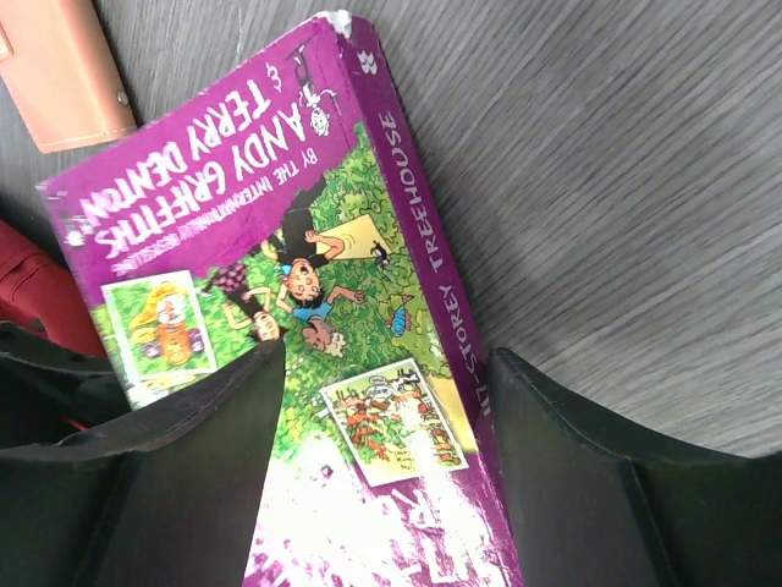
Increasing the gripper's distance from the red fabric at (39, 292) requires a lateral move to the right.
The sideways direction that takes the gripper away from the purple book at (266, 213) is right.
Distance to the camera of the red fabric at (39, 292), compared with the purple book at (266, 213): farther.
